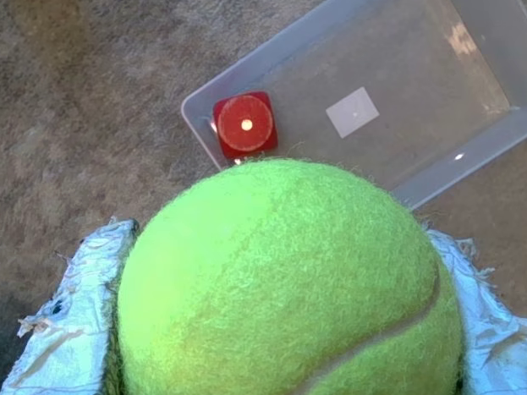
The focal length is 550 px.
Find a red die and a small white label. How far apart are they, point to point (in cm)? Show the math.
Red die: at (244, 121), depth: about 46.0 cm
Small white label: at (354, 111), depth: about 50.5 cm
Difference in the image plane: about 10.5 cm
Depth difference = 50.5 - 46.0 = 4.5 cm
Straight-line distance = sqrt(difference in the image plane^2 + depth difference^2) = sqrt(10.5^2 + 4.5^2) = 11.4 cm
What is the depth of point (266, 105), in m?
0.464
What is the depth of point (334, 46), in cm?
49.5
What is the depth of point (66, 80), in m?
0.511
